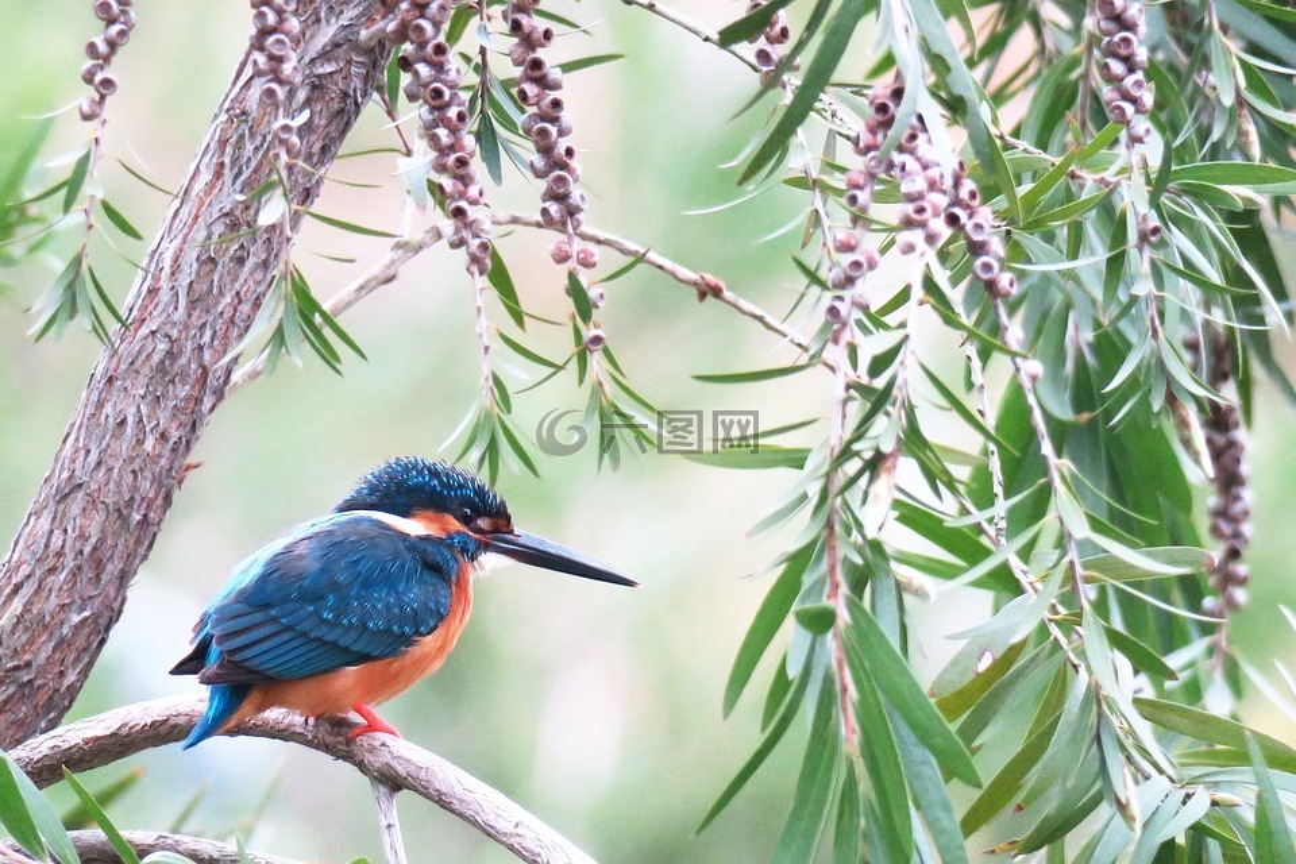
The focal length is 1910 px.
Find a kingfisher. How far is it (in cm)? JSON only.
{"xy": [362, 598], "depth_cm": 50.9}
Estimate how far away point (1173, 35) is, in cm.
49.7
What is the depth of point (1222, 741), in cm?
38.0
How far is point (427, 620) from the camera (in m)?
0.519
